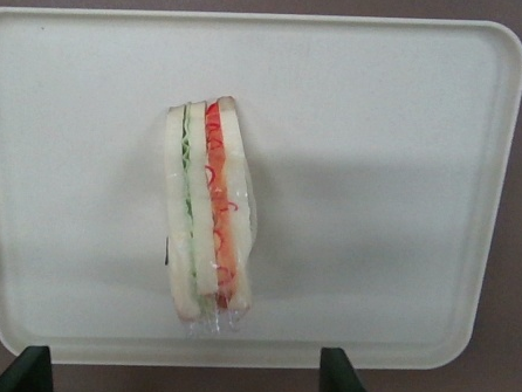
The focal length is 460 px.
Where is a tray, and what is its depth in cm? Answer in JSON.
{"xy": [373, 73], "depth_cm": 31.0}
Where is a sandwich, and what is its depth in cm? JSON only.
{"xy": [210, 214], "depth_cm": 26.5}
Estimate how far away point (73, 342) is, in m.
0.37
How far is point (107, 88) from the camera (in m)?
0.31
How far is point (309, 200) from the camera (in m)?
0.34
